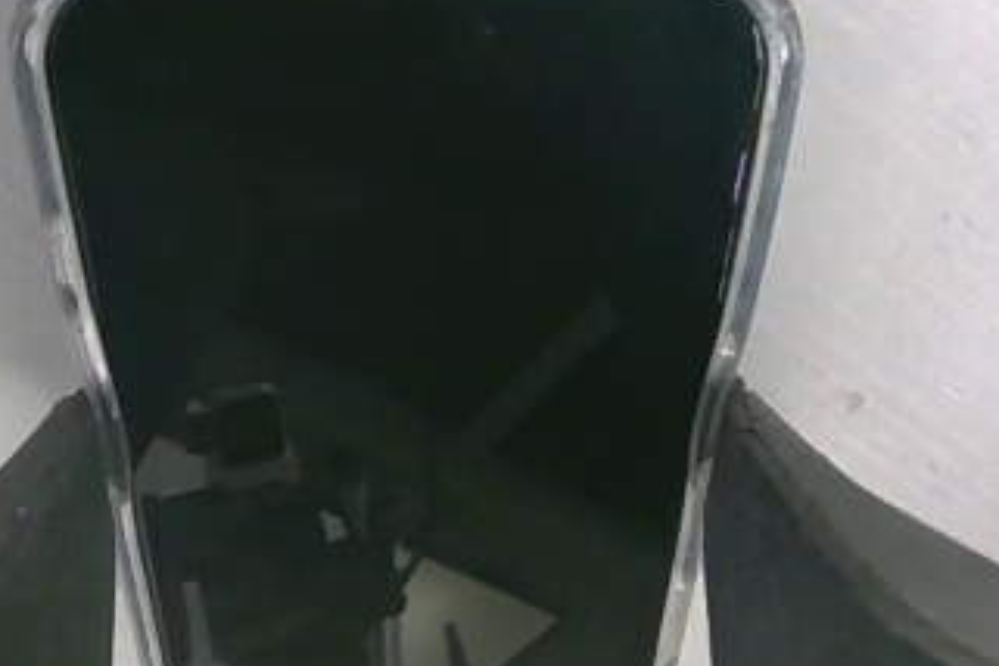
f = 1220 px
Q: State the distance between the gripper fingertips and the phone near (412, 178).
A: ~3.8 cm.
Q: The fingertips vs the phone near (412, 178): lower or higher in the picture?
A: Lower.
